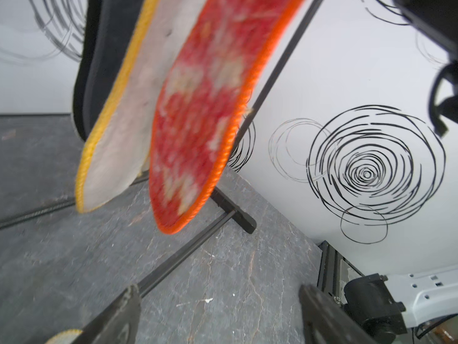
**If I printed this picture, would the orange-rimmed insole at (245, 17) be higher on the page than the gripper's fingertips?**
yes

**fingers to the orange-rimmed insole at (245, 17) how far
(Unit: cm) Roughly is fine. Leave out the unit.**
12

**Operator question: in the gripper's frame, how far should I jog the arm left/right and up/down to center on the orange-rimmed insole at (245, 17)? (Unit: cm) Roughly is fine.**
1 to the right, then 11 up

